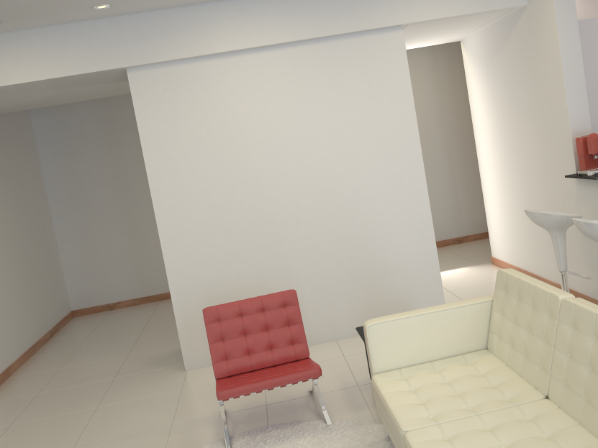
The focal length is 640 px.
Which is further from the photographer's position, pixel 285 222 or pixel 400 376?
pixel 285 222

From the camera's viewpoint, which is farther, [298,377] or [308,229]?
[308,229]

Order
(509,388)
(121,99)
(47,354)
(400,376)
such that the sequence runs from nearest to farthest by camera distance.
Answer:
(509,388) → (400,376) → (47,354) → (121,99)

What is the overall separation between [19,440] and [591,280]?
4853 millimetres

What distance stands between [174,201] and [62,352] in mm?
2821

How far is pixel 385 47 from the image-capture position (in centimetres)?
572

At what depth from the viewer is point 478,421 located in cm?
299

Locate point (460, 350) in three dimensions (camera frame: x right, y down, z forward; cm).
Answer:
(97, 76, 384)

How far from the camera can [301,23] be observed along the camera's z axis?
556 cm

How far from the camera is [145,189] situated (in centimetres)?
908

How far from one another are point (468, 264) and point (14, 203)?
18.4 feet

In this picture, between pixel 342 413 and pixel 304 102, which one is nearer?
pixel 342 413

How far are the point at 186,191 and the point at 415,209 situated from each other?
2.11m

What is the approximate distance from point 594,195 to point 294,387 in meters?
2.91

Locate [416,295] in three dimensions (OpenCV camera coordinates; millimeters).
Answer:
(1107, 677, 5998)

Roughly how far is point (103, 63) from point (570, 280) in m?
4.64

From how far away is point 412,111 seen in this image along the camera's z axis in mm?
5807

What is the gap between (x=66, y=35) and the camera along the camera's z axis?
541 centimetres

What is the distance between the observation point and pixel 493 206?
7.49 meters

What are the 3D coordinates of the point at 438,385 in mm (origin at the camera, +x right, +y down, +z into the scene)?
(758, 877, 3461)

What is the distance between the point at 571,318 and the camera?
2915 mm

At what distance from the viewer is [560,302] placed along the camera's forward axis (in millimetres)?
3025

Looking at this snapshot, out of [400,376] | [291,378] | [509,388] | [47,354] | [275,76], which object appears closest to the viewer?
[509,388]
